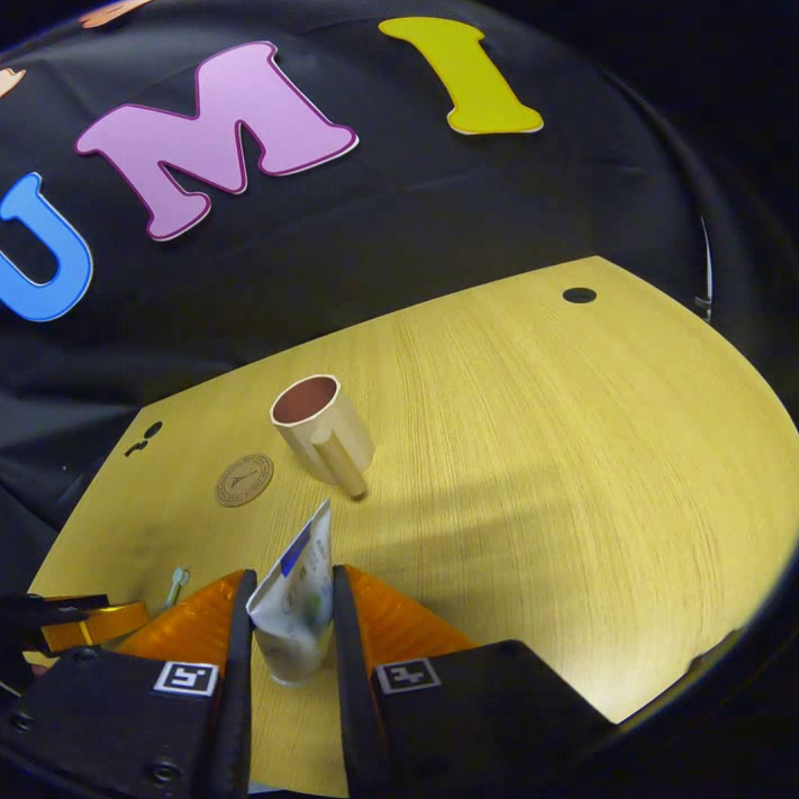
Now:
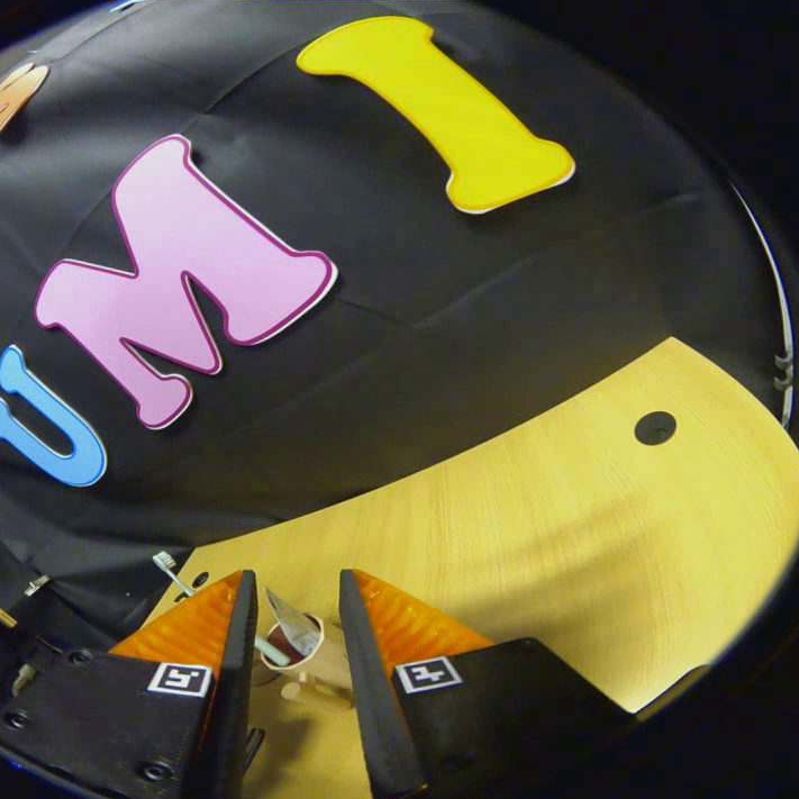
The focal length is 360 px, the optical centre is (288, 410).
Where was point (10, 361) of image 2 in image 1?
[24, 187]
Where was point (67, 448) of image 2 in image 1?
[49, 274]
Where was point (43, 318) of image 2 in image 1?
[82, 147]
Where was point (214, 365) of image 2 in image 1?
[239, 187]
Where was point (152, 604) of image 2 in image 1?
[87, 480]
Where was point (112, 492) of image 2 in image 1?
[74, 334]
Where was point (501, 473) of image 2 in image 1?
[452, 316]
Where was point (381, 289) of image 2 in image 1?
[386, 160]
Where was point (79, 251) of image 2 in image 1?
[146, 99]
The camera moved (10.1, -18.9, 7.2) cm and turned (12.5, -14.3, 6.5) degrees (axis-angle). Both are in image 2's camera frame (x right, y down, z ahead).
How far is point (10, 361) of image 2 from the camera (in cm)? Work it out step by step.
Same point in image 1: (24, 187)
Lens distortion: too large to triangulate
Estimated depth ≈ 49.0 cm
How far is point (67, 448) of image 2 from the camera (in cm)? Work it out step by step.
Same point in image 1: (49, 274)
Lens distortion: too large to triangulate
Estimated depth ≈ 59.1 cm
